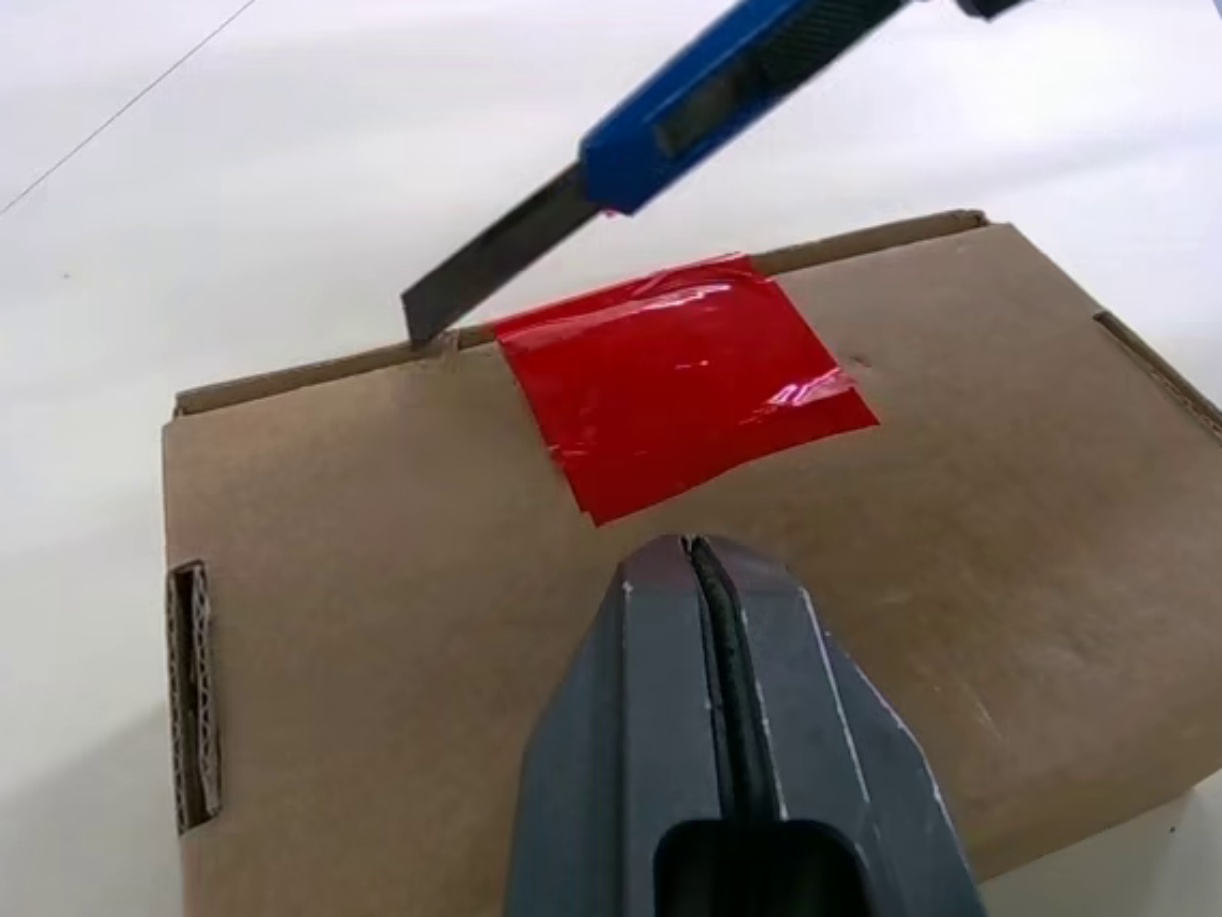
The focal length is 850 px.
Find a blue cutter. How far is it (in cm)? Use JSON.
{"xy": [688, 114], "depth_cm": 11.1}
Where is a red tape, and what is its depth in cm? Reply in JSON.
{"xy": [675, 383], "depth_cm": 13.3}
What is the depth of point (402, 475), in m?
0.121
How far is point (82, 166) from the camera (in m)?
0.275
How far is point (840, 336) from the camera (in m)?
0.138
